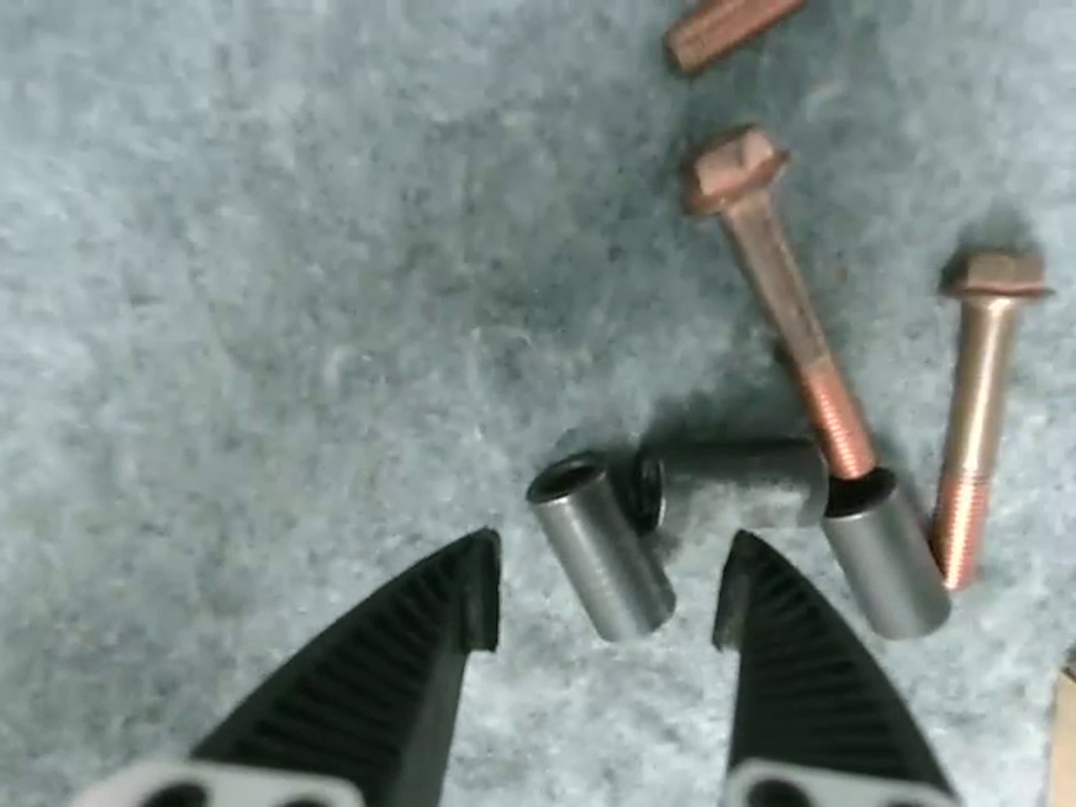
| line length the copper-coloured bolt seen at (999, 281) to the smooth grey metal sleeve seen at (622, 587) | 3.7 inches |
| the smooth grey metal sleeve seen at (622, 587) width across | 0.6 inches |
| the smooth grey metal sleeve seen at (622, 587) length | 1.5 inches |
| the smooth grey metal sleeve seen at (622, 587) depth (from camera) | 5.8 inches |
